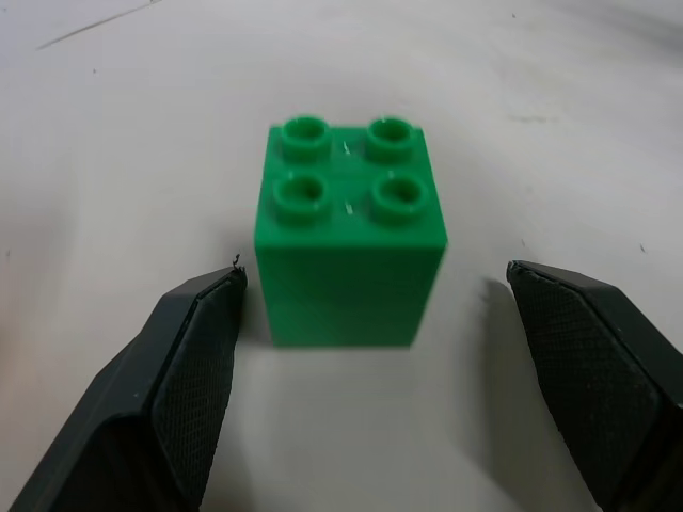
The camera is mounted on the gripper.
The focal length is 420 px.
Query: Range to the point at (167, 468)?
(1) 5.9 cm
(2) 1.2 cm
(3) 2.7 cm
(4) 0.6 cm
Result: (1)
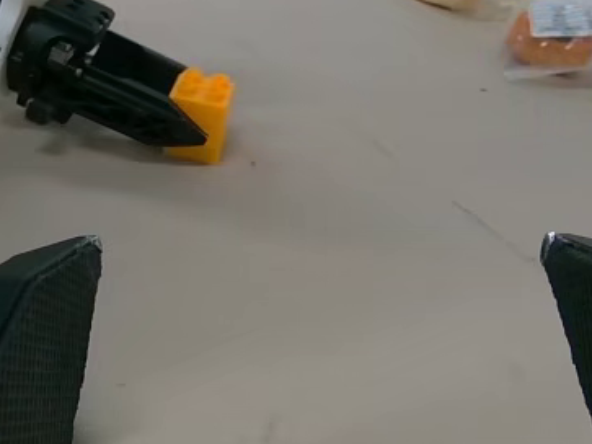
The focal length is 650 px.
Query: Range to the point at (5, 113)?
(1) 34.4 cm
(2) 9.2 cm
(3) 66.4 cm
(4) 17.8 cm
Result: (1)
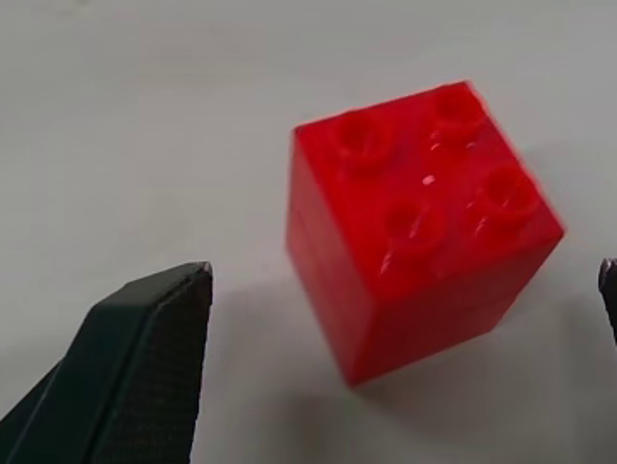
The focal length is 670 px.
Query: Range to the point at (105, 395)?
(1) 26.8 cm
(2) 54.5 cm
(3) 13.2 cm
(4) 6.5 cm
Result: (4)
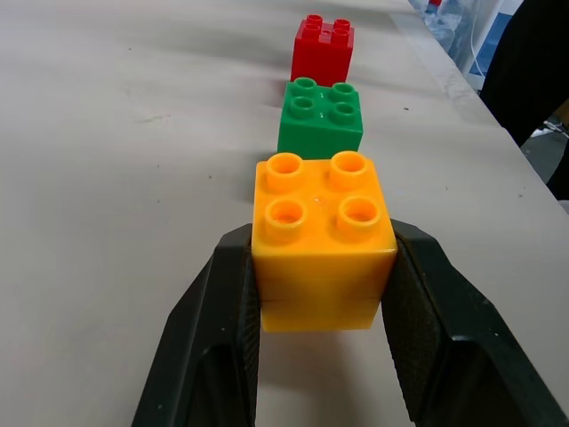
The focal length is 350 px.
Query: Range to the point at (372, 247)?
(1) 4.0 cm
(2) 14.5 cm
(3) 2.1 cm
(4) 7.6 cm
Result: (4)
